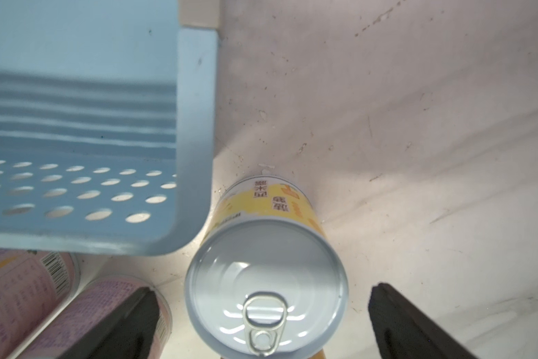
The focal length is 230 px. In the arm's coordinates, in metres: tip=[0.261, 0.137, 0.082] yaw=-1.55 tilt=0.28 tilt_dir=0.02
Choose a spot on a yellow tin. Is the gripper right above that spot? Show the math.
Yellow tin: at (267, 250)
Going straight down, the gripper lands at: (263, 278)
Offset right in the image ~ 0.002 m
Offset up in the image ~ 0.013 m
Image right, in the arm's axes = (cos(yaw), sin(yaw)) = (cos(-1.55), sin(-1.55)) = (0.021, -1.000)
Image up, in the arm's axes = (-sin(yaw), cos(yaw)) = (1.000, 0.021)
Move = offset right * image right + offset up * image up = 0.002 * (0.021, -1.000) + 0.013 * (1.000, 0.021) = (0.013, -0.002) m
Target = tip + move = (0.261, 0.137) + (0.013, -0.002) = (0.274, 0.135) m
Length of the move = sqrt(0.013**2 + (-0.002)**2) = 0.013 m
Lined up (within 0.02 m)? 0.013 < 0.02, so yes
